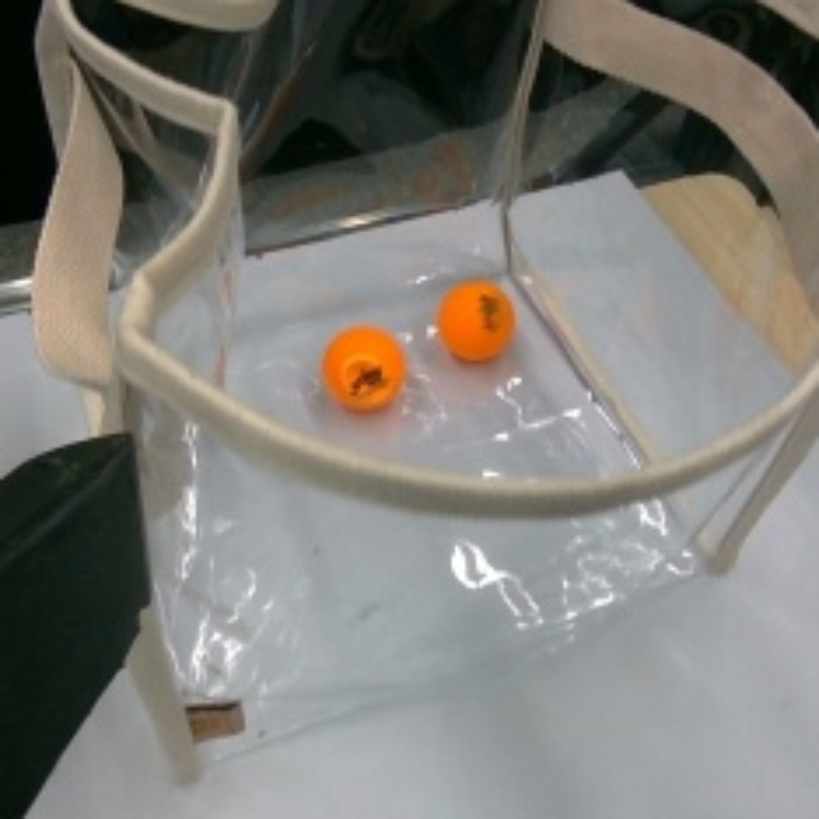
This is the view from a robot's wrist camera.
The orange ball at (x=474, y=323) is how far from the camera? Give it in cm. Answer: 39.5 cm
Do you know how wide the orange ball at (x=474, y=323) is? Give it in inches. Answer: 1.5 in
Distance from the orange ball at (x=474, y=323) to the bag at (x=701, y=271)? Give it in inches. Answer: 6.5 in
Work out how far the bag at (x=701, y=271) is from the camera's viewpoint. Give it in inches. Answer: 18.3 in
